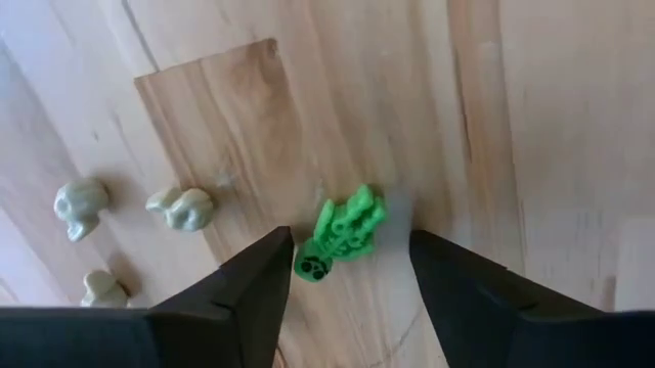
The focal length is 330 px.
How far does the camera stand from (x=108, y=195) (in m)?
0.11

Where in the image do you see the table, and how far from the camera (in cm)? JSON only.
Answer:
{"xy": [532, 153], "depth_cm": 9.6}

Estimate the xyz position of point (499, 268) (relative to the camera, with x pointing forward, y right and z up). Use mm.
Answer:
(76, 39, -19)

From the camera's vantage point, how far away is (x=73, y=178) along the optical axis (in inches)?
4.30

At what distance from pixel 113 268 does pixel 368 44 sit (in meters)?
0.12

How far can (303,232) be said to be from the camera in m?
0.11

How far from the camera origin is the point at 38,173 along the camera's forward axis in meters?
0.11

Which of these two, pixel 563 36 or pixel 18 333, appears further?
pixel 563 36

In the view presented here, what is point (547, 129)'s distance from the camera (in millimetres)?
93

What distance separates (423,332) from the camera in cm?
12.5

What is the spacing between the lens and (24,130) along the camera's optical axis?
104 mm

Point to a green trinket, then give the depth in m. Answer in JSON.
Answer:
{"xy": [341, 230], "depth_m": 0.101}

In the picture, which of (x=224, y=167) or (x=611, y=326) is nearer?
(x=611, y=326)

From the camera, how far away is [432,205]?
10.4cm

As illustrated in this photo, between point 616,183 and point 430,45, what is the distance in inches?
2.76

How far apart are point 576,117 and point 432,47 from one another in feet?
0.15

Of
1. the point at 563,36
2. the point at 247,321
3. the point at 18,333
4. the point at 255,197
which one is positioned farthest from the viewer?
the point at 255,197

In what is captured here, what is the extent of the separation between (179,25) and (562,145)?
0.11 m

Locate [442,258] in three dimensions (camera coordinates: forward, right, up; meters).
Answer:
(0.085, 0.029, -0.018)
